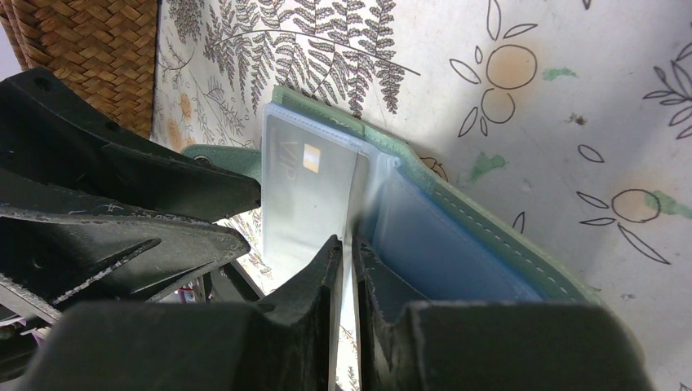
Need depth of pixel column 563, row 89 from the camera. The z-distance from the camera to pixel column 563, row 89 is 8.1 cm.
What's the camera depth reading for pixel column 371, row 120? The estimated depth of pixel column 371, row 120 from the camera is 12.9 cm.
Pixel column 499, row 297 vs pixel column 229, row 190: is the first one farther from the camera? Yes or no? No
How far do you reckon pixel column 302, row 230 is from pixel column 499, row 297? Taking depth into account, pixel column 302, row 230 and pixel column 499, row 297 are 9.8 cm apart.
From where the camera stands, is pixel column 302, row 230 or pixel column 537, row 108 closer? When pixel column 302, row 230 and pixel column 537, row 108 are compared by distance to the camera, the closer is pixel column 537, row 108.
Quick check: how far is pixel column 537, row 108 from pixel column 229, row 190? As the crow flies, pixel column 537, row 108 to pixel column 229, row 190 is 14.0 cm.
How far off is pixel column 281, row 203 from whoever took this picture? Seen from the camera, pixel column 281, row 203 lies at a depth of 17.8 cm.
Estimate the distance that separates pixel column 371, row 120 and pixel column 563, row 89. The distance of pixel column 371, row 120 from pixel column 563, row 89 is about 6.4 cm.
